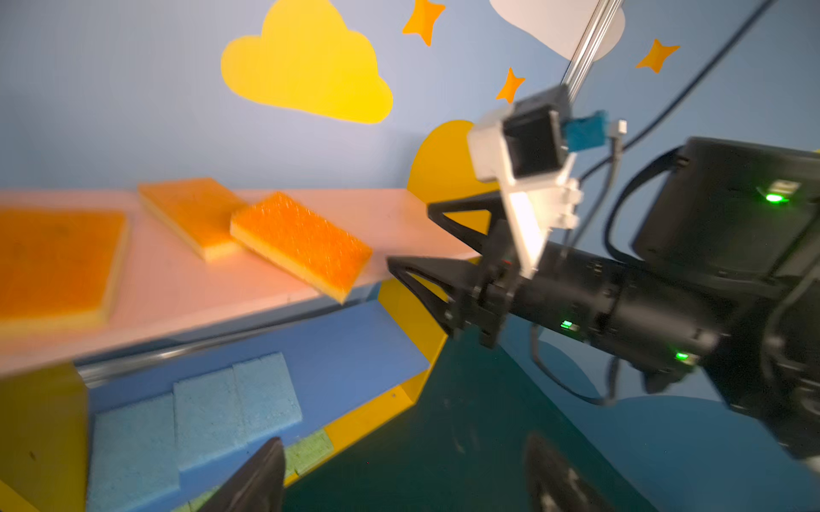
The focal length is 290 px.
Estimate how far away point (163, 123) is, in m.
0.363
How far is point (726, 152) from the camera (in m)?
0.131
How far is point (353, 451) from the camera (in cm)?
55.3
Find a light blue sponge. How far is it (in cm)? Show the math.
Position in the image: (206, 399)
Edges: (197, 377), (213, 458)
Size in pixels = sqrt((213 - 197)**2 + (458 - 377)**2) = 83 px
Physical size ~ 11.3 cm
Distance from the camera = focal length * physical size / size in pixels = 290 * 11.3 / 83 = 39.5 cm
